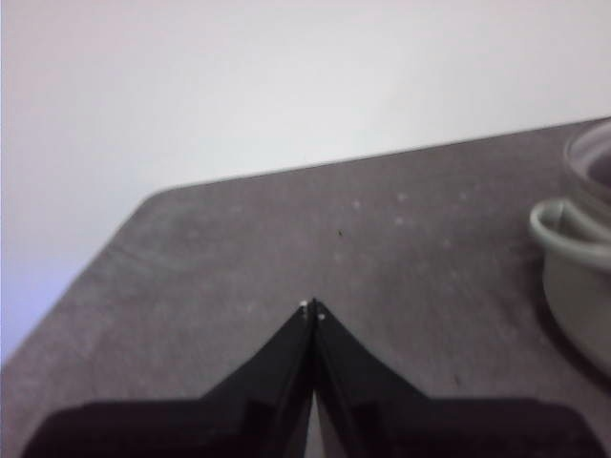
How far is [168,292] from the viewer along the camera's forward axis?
505mm

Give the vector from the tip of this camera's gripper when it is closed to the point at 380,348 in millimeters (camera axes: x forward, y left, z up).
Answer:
(235, -58, -74)

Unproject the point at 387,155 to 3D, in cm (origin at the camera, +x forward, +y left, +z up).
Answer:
(77.9, -13.4, 13.4)

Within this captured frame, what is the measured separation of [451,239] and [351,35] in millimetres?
394

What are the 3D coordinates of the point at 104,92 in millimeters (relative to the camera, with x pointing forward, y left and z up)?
(726, 346, 229)

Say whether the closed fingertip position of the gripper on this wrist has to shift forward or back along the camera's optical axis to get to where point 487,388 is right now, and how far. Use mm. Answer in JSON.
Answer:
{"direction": "forward", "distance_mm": 183}

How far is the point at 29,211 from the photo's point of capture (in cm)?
80.6

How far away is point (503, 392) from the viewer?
0.310 metres

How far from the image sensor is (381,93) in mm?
742

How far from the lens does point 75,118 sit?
0.742 m

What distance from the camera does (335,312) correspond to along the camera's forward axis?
0.421 m

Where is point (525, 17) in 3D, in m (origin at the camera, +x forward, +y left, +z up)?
(0.692, -0.339, 0.338)

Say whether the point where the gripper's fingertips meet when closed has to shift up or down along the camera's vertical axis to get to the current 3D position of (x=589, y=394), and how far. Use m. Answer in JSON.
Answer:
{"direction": "down", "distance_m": 0.086}

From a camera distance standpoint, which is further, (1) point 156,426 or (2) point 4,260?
(2) point 4,260

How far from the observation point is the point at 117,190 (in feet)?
2.626

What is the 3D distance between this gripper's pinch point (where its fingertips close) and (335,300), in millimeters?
309

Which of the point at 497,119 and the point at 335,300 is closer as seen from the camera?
the point at 335,300

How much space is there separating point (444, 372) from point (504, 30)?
60.2cm

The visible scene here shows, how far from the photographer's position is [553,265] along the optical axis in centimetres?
31.9

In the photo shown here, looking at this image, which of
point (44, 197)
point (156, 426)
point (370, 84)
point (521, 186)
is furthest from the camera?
point (44, 197)

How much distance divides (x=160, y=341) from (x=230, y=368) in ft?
0.308

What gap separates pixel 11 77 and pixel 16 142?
4.32 inches

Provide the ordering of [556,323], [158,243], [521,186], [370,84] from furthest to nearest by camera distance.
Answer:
[370,84]
[158,243]
[521,186]
[556,323]

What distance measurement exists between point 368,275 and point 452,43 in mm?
460

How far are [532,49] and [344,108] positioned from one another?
31.9 cm

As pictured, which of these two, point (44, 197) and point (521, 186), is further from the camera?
point (44, 197)

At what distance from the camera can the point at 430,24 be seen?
69.6 centimetres
